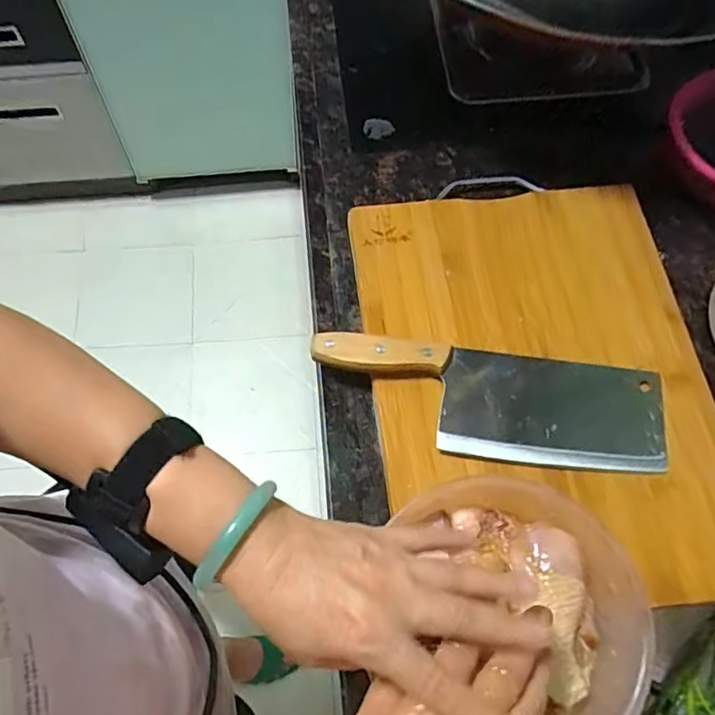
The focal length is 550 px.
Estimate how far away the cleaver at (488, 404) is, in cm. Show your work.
Endpoints: (311, 358), (663, 404)
Physical span ≈ 30.6 cm
Span in pixels = sqrt((663 - 311)^2 + (404 - 358)^2) = 355 px
Depth = focal length * physical span / span in pixels = 550 * 30.6 / 355 = 47.4 cm
